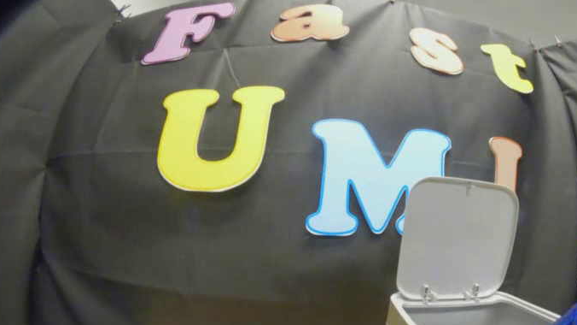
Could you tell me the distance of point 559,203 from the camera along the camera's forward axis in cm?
62.1

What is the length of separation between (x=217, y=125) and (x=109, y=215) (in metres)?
0.445

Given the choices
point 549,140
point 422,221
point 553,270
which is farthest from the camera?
point 549,140

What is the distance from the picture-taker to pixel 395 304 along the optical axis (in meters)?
0.314

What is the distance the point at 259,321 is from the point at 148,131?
68.7cm

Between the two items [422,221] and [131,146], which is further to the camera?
[131,146]

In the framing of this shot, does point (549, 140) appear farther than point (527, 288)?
Yes

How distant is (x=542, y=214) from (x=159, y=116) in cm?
129.1

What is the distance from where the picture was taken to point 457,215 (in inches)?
14.87

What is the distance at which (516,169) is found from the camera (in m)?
0.662

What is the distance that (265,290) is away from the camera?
617mm

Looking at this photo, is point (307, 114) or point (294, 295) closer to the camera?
point (294, 295)

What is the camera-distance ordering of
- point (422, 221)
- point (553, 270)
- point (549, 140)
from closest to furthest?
1. point (422, 221)
2. point (553, 270)
3. point (549, 140)

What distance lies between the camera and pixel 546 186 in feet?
2.101

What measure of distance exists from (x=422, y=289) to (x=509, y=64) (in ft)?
3.451

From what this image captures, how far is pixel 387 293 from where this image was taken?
23.32 inches

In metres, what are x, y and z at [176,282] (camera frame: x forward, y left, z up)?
(0.636, 0.322, -0.347)

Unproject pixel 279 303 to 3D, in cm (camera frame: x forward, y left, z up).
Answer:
(60.7, 3.3, -39.9)

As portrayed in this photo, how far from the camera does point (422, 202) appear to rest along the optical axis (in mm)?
386

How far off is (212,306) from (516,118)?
3.903 ft

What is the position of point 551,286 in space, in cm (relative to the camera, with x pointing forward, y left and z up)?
(54.4, -96.4, -43.8)

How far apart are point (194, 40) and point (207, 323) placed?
1012 millimetres

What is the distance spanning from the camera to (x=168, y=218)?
26.66 inches
